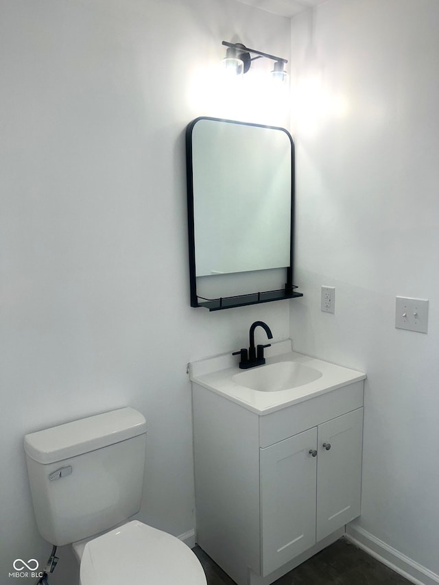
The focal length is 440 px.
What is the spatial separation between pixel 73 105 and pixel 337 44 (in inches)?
46.2

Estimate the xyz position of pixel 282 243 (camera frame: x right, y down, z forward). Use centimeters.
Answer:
(32, -25, 222)

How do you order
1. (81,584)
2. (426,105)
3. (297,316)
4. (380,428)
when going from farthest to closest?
(297,316)
(380,428)
(426,105)
(81,584)

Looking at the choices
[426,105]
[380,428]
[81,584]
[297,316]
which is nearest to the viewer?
[81,584]

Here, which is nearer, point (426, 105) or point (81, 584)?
point (81, 584)

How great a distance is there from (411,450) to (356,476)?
12.7 inches

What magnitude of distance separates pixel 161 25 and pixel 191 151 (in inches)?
19.8

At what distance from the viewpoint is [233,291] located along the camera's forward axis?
6.87ft

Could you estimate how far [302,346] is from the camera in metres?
2.28

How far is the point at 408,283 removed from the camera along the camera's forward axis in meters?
1.74

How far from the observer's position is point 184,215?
190 centimetres

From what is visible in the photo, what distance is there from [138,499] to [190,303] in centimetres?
82

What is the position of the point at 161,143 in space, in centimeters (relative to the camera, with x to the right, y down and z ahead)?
(-24, -62, 180)

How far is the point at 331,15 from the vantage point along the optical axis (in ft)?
6.31

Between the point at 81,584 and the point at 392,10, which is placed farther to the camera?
the point at 392,10

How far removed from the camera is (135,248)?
5.83 feet

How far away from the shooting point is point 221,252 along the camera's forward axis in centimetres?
201

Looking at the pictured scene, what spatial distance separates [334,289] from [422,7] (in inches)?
45.0

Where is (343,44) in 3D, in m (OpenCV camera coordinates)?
(0.54, -1.08, 1.89)

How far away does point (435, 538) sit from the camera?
175cm

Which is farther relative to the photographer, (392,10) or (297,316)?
(297,316)

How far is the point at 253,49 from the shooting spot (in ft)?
6.65

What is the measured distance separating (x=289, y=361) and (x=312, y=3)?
1.67 meters
